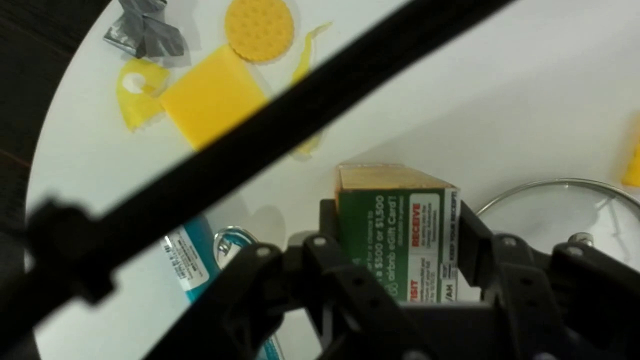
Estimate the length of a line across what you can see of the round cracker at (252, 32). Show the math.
Real size ~ 4.8 cm
Edges: (225, 32), (294, 32)
Apparent size = 294 - 225 = 69 px
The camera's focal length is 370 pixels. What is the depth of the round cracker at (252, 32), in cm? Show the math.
Distance from the camera = focal length * real size / apparent size = 370 * 4.8 / 69 = 25.7 cm
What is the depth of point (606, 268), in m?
0.109
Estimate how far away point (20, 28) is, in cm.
97.7
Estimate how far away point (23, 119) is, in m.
1.007
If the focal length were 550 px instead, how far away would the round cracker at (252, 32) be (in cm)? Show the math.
Distance from the camera = focal length * real size / apparent size = 550 * 4.8 / 69 = 38.3 cm
